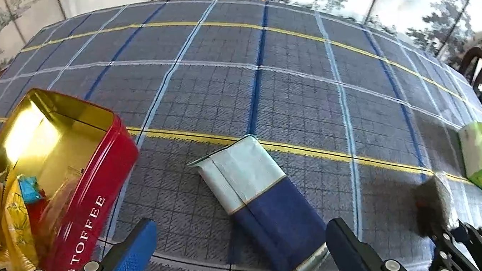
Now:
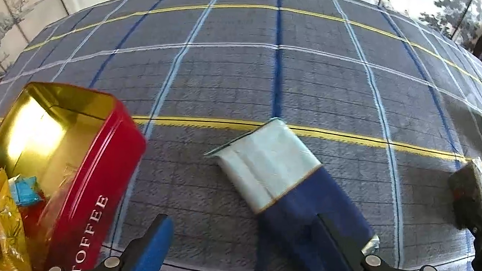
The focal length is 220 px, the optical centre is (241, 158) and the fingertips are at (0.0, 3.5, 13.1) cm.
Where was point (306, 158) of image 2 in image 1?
[273, 170]
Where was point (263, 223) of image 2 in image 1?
[234, 223]
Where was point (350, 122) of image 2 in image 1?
[318, 138]
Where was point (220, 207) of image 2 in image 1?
[200, 209]
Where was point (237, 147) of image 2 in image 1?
[216, 159]
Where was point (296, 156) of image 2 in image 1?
[265, 168]
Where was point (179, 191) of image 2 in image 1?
[165, 195]
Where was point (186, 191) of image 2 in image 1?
[172, 195]
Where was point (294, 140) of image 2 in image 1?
[264, 154]
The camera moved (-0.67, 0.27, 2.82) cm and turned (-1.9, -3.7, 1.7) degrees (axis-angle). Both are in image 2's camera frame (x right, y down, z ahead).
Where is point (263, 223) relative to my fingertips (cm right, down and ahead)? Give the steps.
Same point in image 1: (234, 223)
Lens distortion: small
Corrected for the turn = (234, 223) rotated by (1.9, 3.7, -1.7) degrees = (250, 215)
Parallax in x = 250 - 263 = -13 px
Pixels from centre = 250 - 241 = 9 px
Depth = (focal length · move right - pixels from centre · move ahead) / parallax = (220 · (-0.67) - 9 · 2.82) / (-13) = (-147.4 - 25.38) / (-13) = -172.78 / (-13) = 13.3 cm
Right of the camera = (x - centre x) · depth / focal length = (263 - 241) · 13.3 / 220 = 1.3 cm
Down from the camera = (y - centre y) · depth / focal length = (223 - 158) · 13.3 / 220 = 3.9 cm
Offset = (right, down, depth) - fingertips = (1.3, 3.9, 13.3) - (0.0, 3.5, 13.1) = (1.3, 0.4, 0.2) cm
Between the fingers? yes
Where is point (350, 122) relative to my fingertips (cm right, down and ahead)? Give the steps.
Same point in image 1: (318, 138)
Lens distortion: too large to triangulate
Estimated depth ≈ 17.0 cm
Right of the camera ≈ 9.3 cm
Down from the camera ≈ -3.1 cm
Offset = (right, down, depth) - fingertips = (9.3, -3.1, 17.0) - (0.0, 3.5, 13.1) = (9.3, -6.6, 3.9) cm
Between the fingers? no
